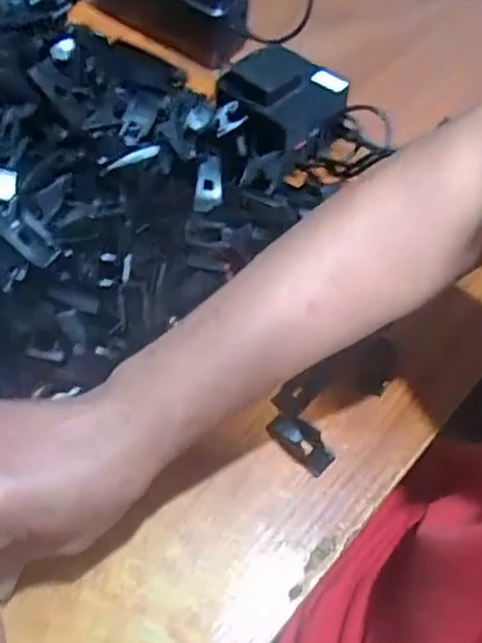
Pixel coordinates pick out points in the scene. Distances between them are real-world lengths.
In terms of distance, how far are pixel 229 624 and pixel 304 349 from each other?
0.151 m

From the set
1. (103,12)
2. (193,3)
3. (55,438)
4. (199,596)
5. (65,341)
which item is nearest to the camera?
(55,438)

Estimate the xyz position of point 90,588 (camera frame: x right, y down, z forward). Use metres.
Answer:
(-0.080, 0.142, 0.313)

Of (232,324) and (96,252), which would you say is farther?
(96,252)

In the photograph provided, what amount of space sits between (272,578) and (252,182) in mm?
265

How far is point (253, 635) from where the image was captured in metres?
0.307

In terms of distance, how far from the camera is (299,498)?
35.3 cm

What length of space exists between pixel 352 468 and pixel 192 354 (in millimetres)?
137

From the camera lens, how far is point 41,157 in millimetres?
396

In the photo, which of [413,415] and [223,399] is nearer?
[223,399]

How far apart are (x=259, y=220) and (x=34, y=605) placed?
0.280 metres

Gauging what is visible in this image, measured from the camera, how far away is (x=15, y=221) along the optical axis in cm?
36.3

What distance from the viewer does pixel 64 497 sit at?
0.873 feet

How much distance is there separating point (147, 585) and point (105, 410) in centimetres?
10.4

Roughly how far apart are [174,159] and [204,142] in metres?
0.031

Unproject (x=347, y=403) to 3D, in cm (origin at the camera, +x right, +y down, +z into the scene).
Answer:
(7.0, 5.5, 39.9)

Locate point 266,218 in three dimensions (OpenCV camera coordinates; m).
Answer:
(0.018, -0.069, 0.437)

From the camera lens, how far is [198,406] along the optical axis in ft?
0.946

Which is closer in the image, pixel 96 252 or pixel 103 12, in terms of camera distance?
pixel 96 252

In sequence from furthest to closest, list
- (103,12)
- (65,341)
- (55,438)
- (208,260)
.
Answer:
1. (103,12)
2. (208,260)
3. (65,341)
4. (55,438)

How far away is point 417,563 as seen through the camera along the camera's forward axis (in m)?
0.325

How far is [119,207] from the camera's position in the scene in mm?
393

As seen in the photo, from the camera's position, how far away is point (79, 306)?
37.7cm
